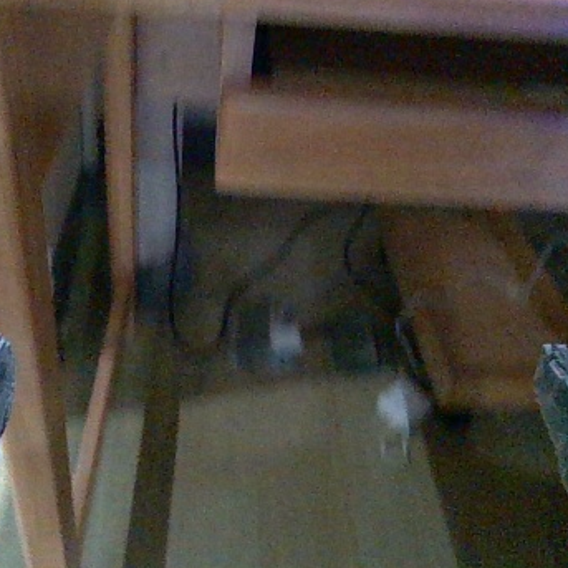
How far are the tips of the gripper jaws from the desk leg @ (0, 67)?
23.2 cm
